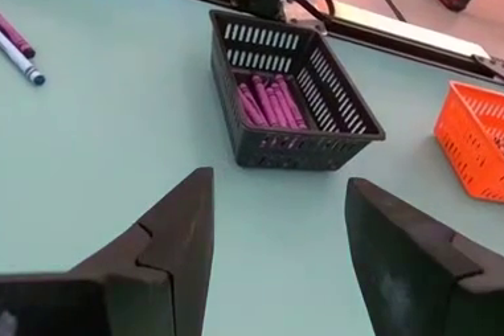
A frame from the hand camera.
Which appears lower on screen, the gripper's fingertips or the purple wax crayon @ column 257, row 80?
The gripper's fingertips.
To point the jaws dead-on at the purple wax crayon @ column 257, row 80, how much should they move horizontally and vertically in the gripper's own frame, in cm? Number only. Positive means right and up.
(-0.1, -4.8)
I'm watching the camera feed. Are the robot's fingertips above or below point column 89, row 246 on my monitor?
Above.
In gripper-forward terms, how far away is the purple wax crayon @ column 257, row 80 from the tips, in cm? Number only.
29.0
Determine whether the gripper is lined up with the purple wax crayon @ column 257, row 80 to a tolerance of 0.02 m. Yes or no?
No.
